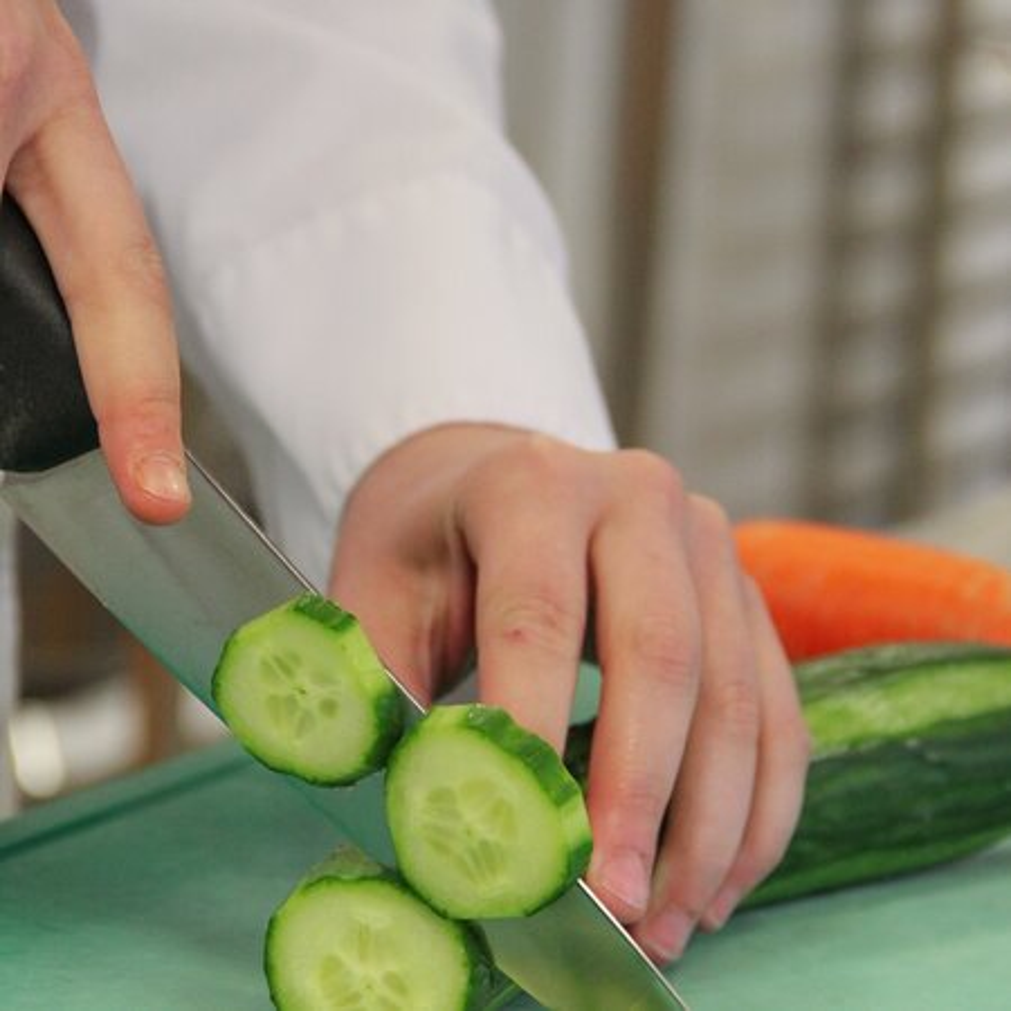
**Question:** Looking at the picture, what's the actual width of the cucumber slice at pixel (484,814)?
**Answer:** around 0.040m

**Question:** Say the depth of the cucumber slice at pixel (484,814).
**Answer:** around 0.645m

